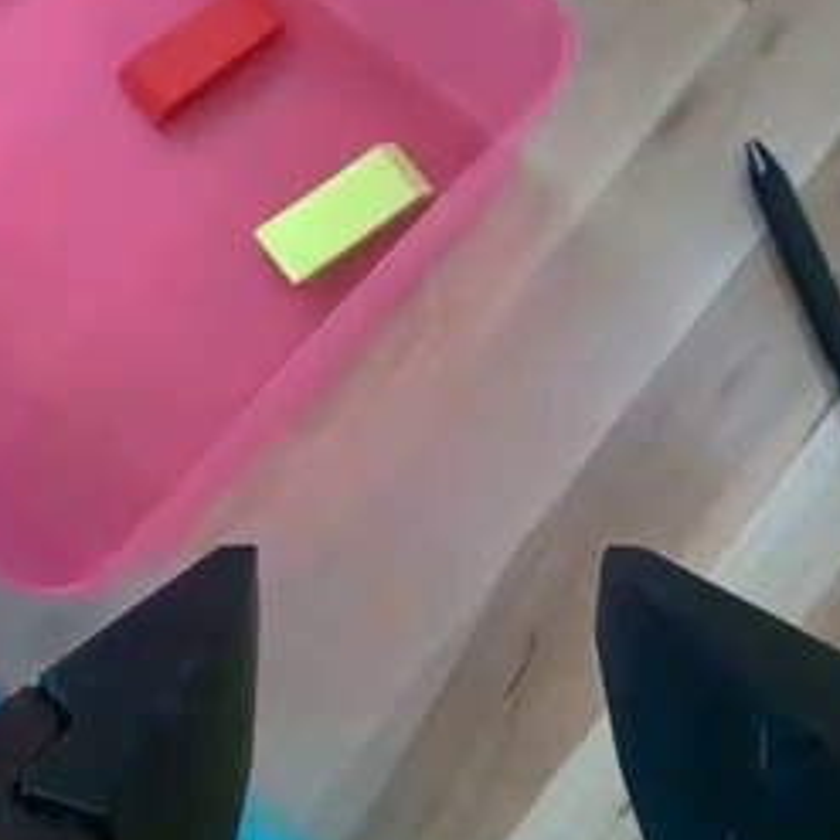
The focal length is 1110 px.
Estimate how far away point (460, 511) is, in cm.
30.5
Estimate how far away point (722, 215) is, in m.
0.318
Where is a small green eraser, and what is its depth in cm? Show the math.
Position in the image: (314, 232)
Endpoints: (273, 261), (409, 164)
Size in the image = sqrt((409 - 273)^2 + (261 - 164)^2) = 167 px
Real size ≈ 4.8 cm
Distance = focal length * real size / size in the image = 1110 * 4.8 / 167 = 31.9 cm
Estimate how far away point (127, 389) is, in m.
0.317
